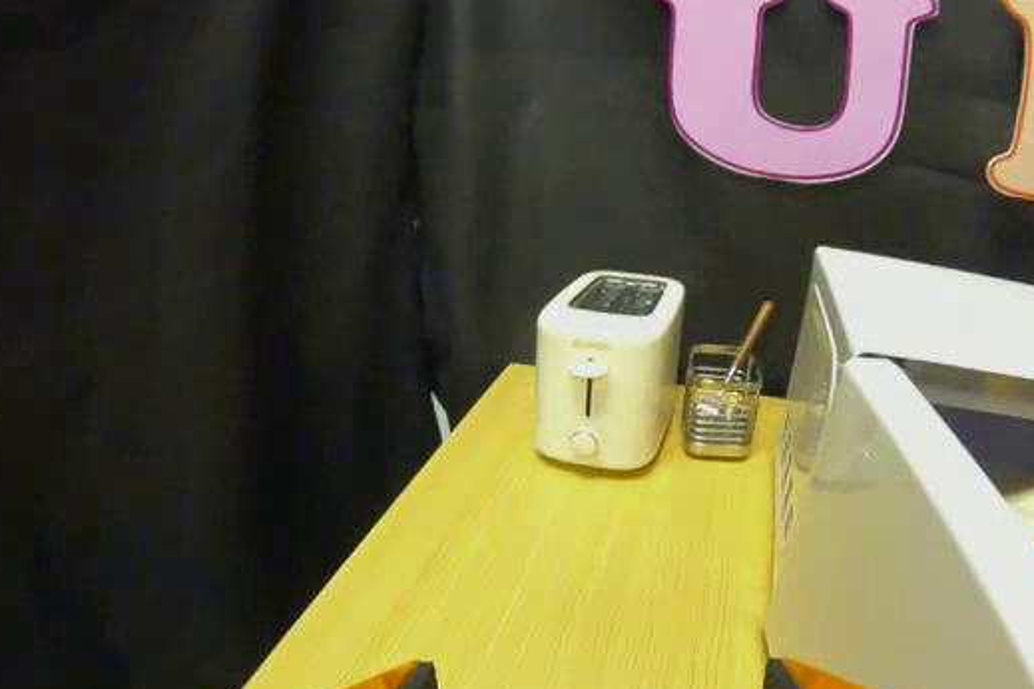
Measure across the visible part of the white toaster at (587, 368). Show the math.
Physical size: about 13.3 cm
Edge pixels: (534, 365), (675, 374)
Size in pixels = sqrt((675 - 534)^2 + (374 - 365)^2) = 141 px
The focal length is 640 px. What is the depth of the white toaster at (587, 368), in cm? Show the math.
Depth = focal length * physical size / size in pixels = 640 * 13.3 / 141 = 60.4 cm
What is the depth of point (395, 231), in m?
0.752
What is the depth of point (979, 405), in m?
0.321
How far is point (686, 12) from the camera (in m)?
0.620
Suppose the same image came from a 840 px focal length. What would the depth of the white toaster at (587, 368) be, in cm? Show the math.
Depth = focal length * physical size / size in pixels = 840 * 13.3 / 141 = 79.2 cm
